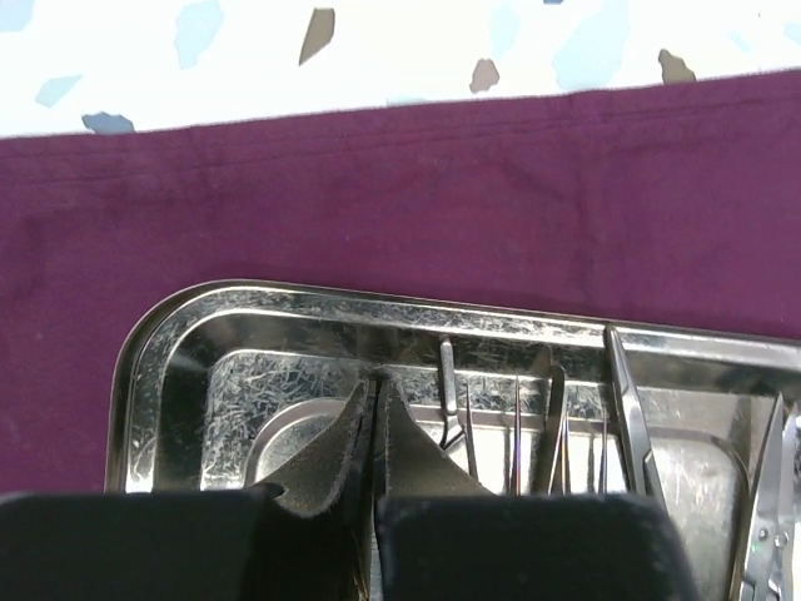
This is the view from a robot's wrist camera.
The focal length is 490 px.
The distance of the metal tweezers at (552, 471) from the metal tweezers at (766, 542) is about 3.2 inches.
